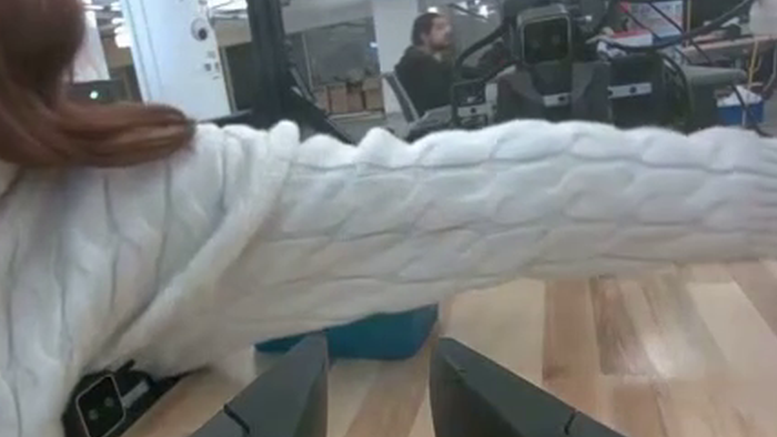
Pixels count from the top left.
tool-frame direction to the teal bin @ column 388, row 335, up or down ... down
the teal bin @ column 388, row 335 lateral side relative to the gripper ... right
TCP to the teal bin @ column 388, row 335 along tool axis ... 14.5 in
